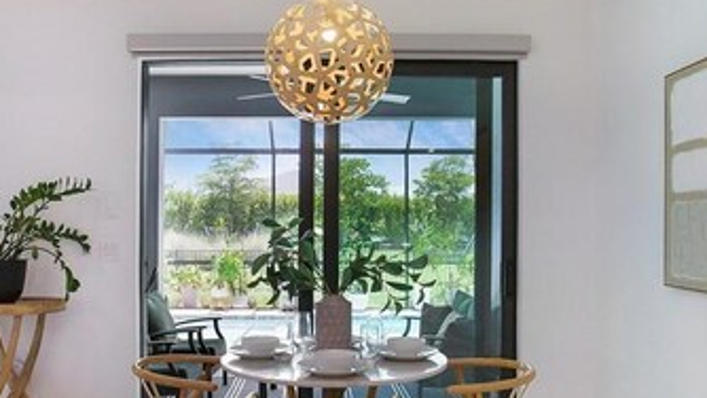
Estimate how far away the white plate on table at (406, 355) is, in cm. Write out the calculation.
Endpoints: (377, 354), (434, 353)
True size ≈ 22.4 cm
Size in pixels = √((434 - 377)² + (354 - 353)²) = 57 px
Focal length ≈ 680 px
Distance from the camera = focal length · true size / size in pixels = 680 · 22.4 / 57 = 267.2 cm
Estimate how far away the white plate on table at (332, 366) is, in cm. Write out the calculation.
Endpoints: (301, 363), (364, 368)
True size ≈ 22.2 cm
Size in pixels = √((364 - 301)² + (368 - 363)²) = 63 px
Distance from the camera = focal length · true size / size in pixels = 680 · 22.2 / 63 = 239.6 cm
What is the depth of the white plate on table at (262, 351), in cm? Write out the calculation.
Endpoints: (229, 352), (287, 349)
True size ≈ 22.7 cm
Size in pixels = √((287 - 229)² + (352 - 349)²) = 58 px
Distance from the camera = focal length · true size / size in pixels = 680 · 22.7 / 58 = 266.1 cm
